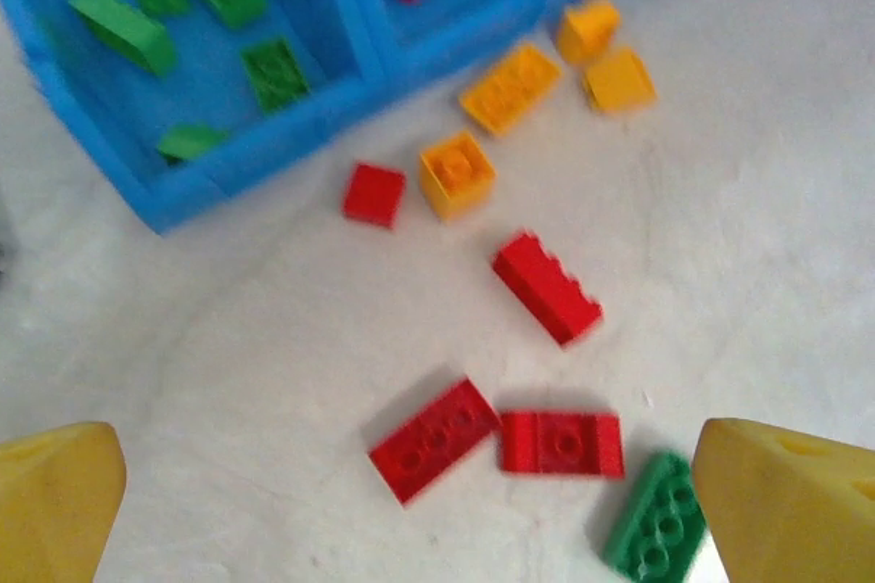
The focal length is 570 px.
Moving the green lego at [658, 535] toward the red lego at [457, 419]: is that a move to the left or to the right in this view?

left

To bring the green brick at [276, 79] to the green lego at [658, 535], should the robot move it toward the left or the right side of the image?

right

On screen, relative to the red lego at [457, 419], is the green lego at [658, 535] up or down?

down

Looking at this image, if the gripper moves 23 cm forward, will the fingertips stop short of the green lego at [658, 535]?

no

